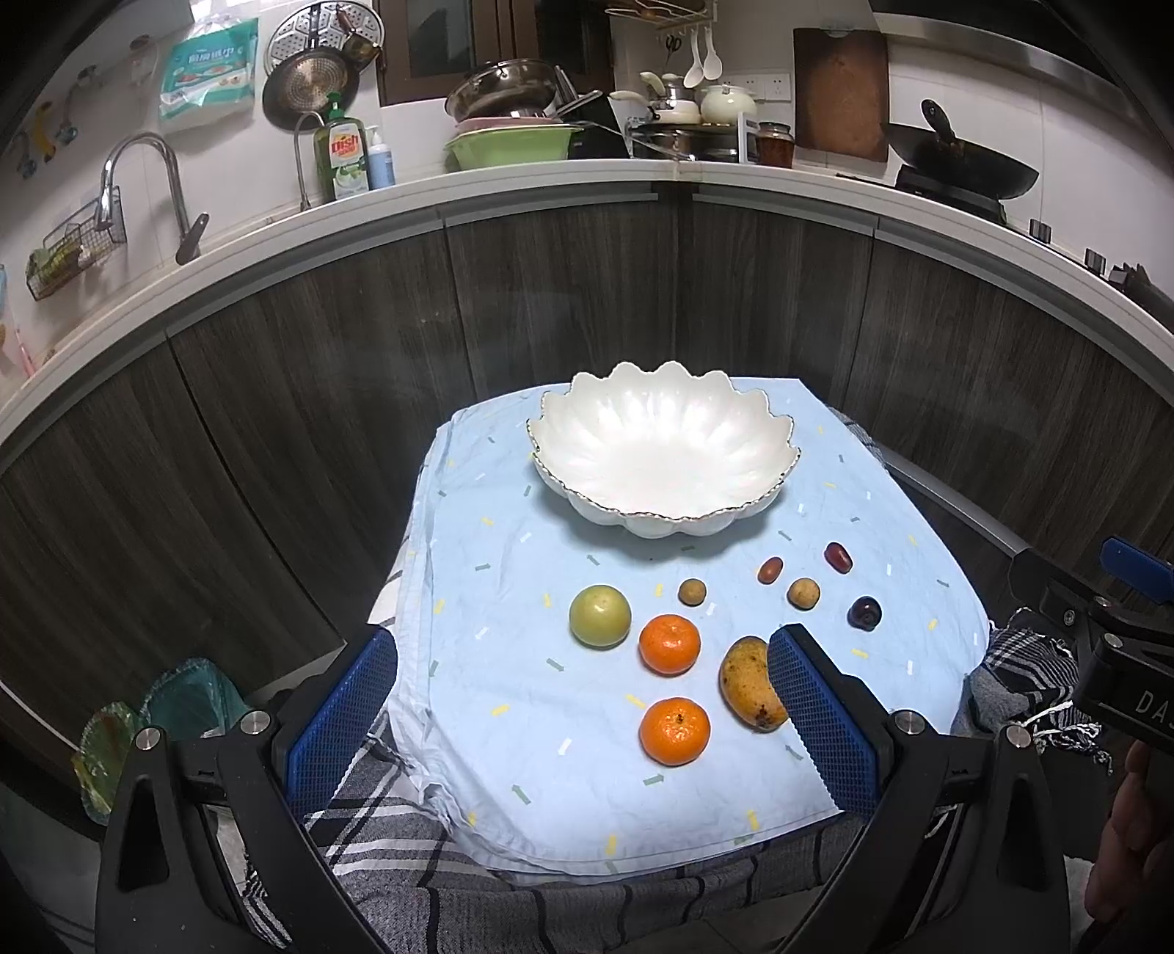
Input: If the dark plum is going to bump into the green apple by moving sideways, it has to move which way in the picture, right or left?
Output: left
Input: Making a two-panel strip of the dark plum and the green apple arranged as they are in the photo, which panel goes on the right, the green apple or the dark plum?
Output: the dark plum
